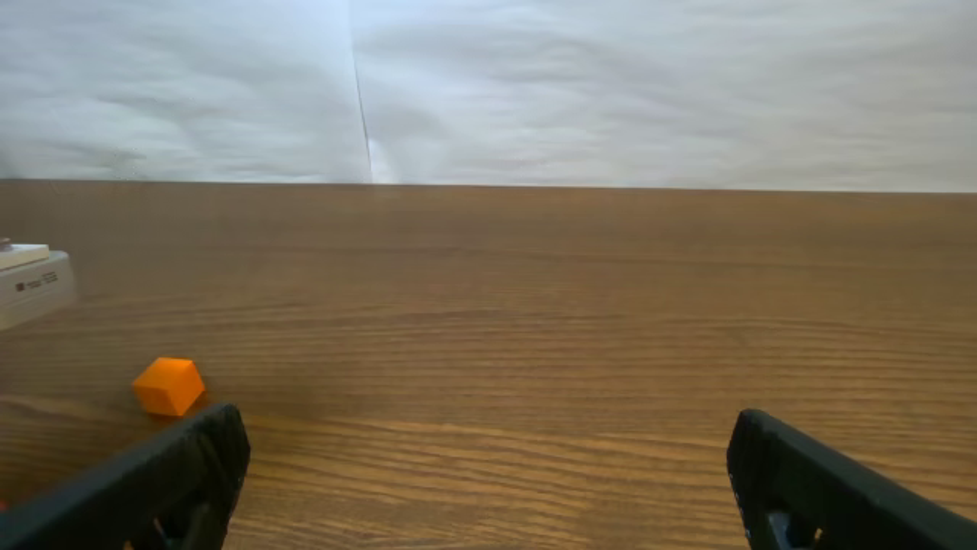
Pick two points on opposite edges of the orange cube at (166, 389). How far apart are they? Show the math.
True size ≈ 4.3 cm
Opposite edges: (146, 410), (193, 363)
Apparent size = √((193 - 146)² + (410 - 363)²) = 66 px
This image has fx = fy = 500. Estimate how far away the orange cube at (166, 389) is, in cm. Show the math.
Distance from the camera = focal length · true size / apparent size = 500 · 4.3 / 66 = 32.6 cm
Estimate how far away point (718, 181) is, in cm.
59.7
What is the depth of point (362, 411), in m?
0.325
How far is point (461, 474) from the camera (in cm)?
28.3
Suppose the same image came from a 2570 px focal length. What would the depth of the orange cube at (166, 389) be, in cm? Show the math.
Distance from the camera = focal length · true size / apparent size = 2570 · 4.3 / 66 = 167.4 cm
